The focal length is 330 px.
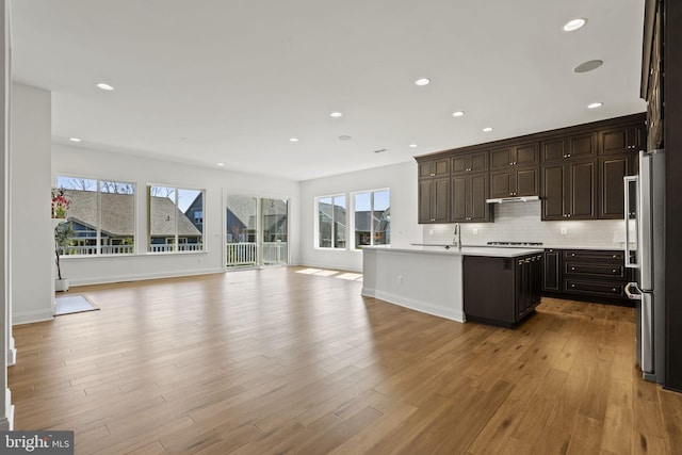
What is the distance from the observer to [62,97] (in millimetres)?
4434

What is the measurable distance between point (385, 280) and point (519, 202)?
3263mm

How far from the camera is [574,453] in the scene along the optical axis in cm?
174

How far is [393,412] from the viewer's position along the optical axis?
2125 mm

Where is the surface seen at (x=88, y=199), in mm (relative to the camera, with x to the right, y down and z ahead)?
(-5666, -623, 7336)

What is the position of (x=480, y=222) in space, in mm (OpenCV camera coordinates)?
(2927, -112, 6867)

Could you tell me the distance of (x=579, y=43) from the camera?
3.11 metres

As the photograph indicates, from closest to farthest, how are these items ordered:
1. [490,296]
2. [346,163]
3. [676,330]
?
[676,330]
[490,296]
[346,163]

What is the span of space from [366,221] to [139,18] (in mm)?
7433

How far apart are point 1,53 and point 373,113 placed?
4.07 metres

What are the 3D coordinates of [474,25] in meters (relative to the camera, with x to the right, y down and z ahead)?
(1.17, -1.78, 2.86)

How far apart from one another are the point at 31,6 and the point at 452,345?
477cm

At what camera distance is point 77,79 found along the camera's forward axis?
12.8ft

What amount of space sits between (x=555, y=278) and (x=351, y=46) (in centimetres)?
506

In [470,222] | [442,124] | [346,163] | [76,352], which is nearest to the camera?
[76,352]

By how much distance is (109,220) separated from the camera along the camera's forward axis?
25.0 feet

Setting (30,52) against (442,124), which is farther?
(442,124)

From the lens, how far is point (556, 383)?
8.36 feet

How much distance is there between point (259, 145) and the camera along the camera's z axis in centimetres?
682

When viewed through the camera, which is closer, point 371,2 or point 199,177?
point 371,2

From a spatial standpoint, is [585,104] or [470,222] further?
[470,222]

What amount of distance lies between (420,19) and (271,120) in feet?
10.2

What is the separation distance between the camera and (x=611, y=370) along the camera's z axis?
2773 millimetres
